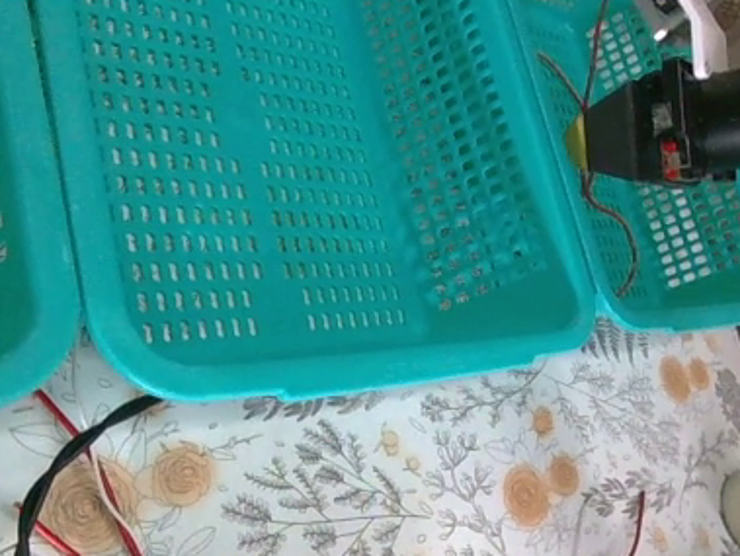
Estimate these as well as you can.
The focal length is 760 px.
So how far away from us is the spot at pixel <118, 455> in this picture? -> roughly 344 millimeters
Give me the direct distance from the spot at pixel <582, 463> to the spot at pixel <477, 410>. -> roughly 99 millimeters
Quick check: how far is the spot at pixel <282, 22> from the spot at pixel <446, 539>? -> roughly 330 millimeters
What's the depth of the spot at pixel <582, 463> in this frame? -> roughly 510 millimeters
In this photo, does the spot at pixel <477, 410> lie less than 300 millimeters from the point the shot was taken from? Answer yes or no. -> no
